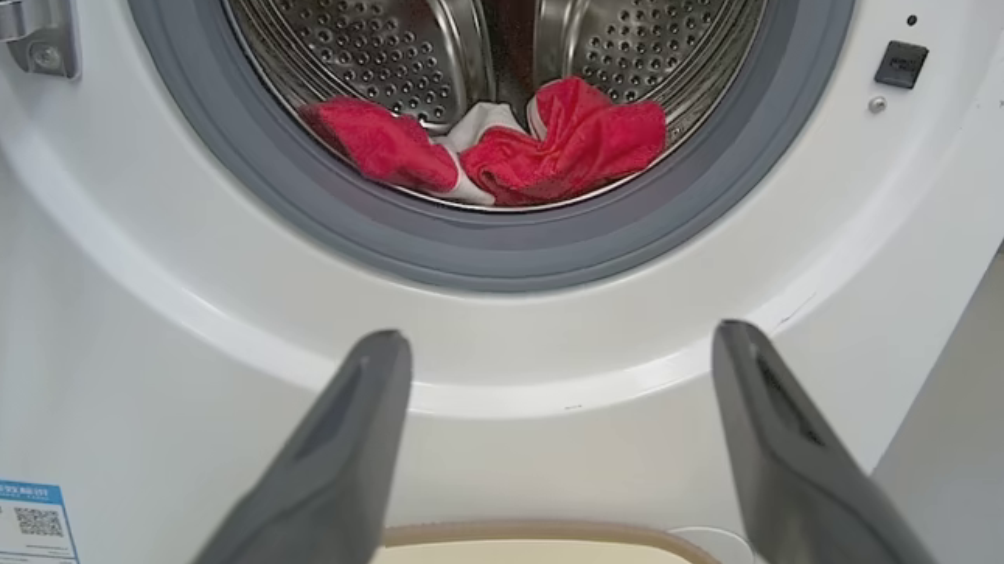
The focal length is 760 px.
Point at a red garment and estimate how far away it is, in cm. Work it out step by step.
Position in the image: (379, 140)
Endpoints: (305, 114), (457, 175)
Size in the image = √((457 − 305)² + (175 − 114)²) = 164 px
Physical size ≈ 9.0 cm
Depth = focal length × physical size ÷ size in the image = 760 × 9.0 ÷ 164 = 41.7 cm
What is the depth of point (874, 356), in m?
0.437
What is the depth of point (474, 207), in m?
0.435
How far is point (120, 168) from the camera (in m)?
0.352
